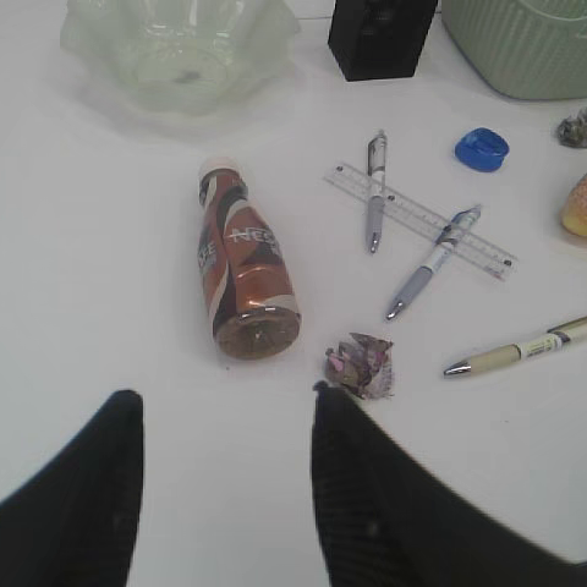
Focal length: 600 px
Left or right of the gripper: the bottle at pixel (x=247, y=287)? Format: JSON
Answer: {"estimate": "right"}
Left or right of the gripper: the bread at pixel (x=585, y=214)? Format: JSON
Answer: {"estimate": "right"}
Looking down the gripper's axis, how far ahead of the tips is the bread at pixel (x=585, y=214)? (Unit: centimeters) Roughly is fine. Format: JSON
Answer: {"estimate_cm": 35}
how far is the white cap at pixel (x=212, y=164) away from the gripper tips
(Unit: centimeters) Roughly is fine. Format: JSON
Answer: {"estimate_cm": 36}
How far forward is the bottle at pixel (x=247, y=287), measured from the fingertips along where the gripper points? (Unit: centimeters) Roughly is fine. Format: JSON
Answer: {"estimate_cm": 24}
